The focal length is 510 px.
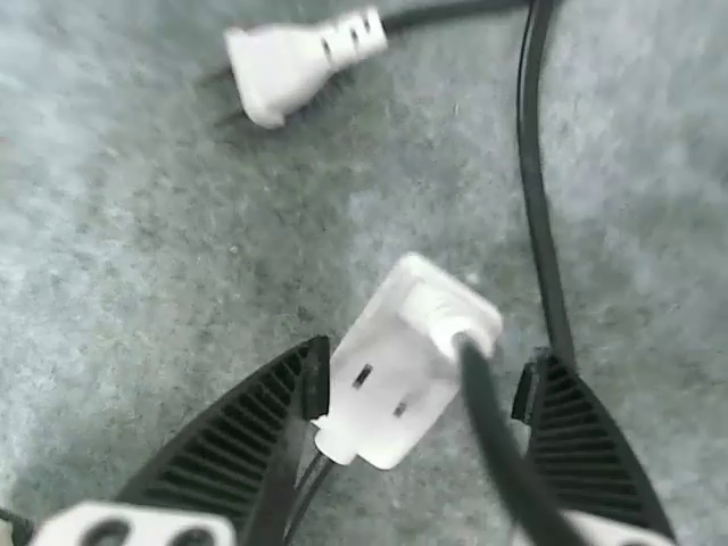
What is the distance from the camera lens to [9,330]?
0.16m

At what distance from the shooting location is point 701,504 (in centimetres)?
13.1

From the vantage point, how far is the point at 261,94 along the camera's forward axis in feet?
0.42

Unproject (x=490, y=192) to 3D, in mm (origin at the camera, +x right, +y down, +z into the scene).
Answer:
(29, -20, 130)

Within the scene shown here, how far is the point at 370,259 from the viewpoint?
13.7cm

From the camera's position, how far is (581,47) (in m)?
0.12

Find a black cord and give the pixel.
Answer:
(535, 171)

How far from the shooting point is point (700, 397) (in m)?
0.13

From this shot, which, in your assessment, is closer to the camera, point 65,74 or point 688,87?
point 688,87

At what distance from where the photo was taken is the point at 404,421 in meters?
0.13

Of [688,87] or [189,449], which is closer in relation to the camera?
[189,449]

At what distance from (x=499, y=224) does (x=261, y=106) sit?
6.7 cm

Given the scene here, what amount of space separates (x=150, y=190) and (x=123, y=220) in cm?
1.2

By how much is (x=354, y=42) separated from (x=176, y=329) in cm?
9.2

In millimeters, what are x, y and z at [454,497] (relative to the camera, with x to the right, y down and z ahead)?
(22, 62, 141)

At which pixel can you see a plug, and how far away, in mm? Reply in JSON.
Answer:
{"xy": [290, 58], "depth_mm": 125}

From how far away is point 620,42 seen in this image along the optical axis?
12.2cm

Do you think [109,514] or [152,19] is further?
[152,19]

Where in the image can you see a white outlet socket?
(393, 388)

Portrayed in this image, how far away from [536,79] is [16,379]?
0.17 m
